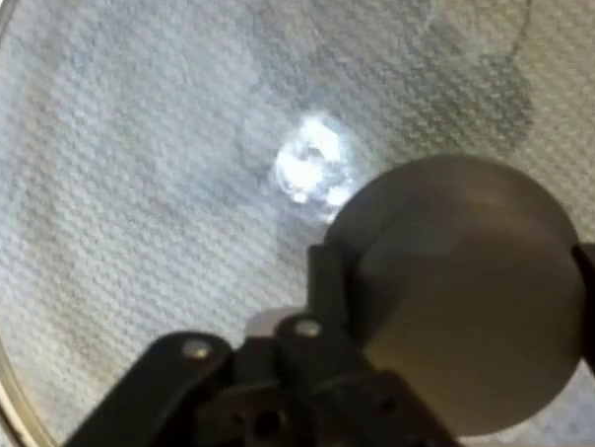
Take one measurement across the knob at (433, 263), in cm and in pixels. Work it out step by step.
Actual size: about 6.1 cm
Endpoints: (350, 201), (576, 368)
Size in pixels = sqrt((576 - 350)^2 + (368 - 201)^2) = 281 px
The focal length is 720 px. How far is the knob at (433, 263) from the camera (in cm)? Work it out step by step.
Depth = focal length * actual size / size in pixels = 720 * 6.1 / 281 = 15.6 cm
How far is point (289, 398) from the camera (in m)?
0.116
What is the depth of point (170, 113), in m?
0.235
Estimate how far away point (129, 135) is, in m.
0.236
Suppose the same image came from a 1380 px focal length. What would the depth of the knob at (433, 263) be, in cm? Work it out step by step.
Depth = focal length * actual size / size in pixels = 1380 * 6.1 / 281 = 30.0 cm
